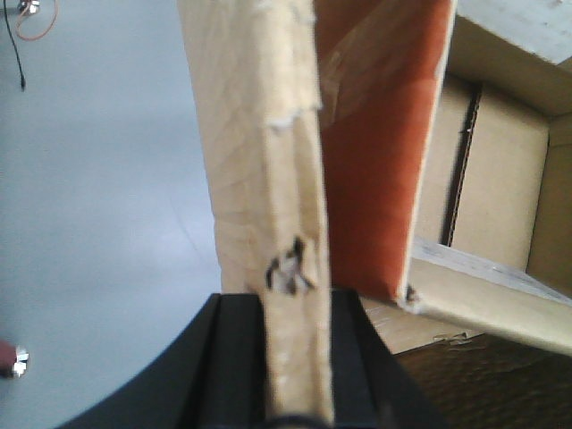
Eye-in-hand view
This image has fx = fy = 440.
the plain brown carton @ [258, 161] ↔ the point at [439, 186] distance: 0.264 metres.
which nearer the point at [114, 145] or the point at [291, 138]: The point at [291, 138].
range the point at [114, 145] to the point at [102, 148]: 0.034 metres.
